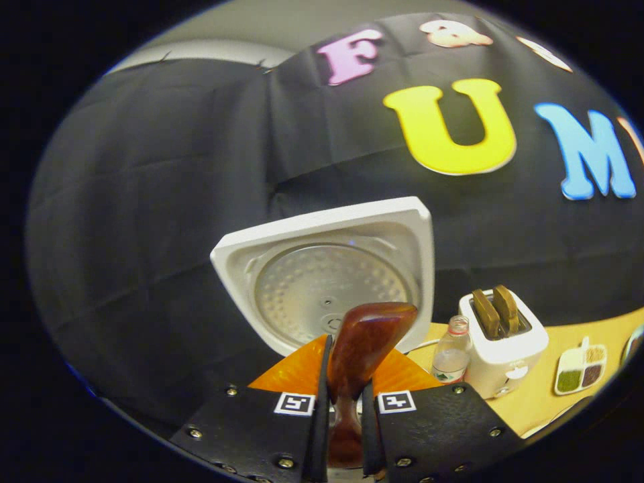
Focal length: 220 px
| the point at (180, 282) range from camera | 682 millimetres. |
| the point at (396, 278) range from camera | 197 millimetres. |
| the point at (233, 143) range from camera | 714 millimetres. |
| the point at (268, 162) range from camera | 749 millimetres. |
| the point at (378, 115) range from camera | 510 millimetres. |
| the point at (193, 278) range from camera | 715 millimetres. |
